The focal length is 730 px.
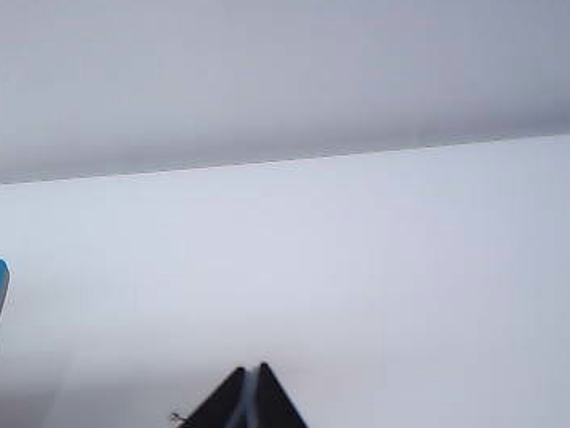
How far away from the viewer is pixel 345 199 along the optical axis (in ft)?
1.65

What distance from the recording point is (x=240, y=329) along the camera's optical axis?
0.37m

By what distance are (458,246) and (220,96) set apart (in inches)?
9.70

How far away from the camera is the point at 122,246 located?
468 millimetres

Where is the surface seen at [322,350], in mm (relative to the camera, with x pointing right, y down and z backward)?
(18, 65, -346)

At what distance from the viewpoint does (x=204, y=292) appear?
0.41 meters

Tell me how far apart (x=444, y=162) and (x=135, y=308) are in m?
0.26

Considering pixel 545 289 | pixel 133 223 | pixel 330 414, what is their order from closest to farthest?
1. pixel 330 414
2. pixel 545 289
3. pixel 133 223

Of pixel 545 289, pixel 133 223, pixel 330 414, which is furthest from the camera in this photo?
pixel 133 223

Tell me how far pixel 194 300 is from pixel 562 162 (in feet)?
0.94

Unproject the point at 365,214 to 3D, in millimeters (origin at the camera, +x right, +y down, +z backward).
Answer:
(53, 0, -476)

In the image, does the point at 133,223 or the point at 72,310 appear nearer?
the point at 72,310

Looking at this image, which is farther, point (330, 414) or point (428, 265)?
point (428, 265)

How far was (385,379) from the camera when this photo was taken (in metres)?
0.32

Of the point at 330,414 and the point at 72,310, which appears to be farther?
the point at 72,310

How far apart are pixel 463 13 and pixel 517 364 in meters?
0.32

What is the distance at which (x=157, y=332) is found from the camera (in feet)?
1.23

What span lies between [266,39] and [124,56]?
0.362 ft

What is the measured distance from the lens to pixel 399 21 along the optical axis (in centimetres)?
55.3

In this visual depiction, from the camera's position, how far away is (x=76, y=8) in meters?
0.55

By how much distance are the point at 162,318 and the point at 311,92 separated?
26.0 cm

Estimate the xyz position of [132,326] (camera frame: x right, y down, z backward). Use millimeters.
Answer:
(-81, 59, -382)

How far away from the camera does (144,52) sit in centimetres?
56.6
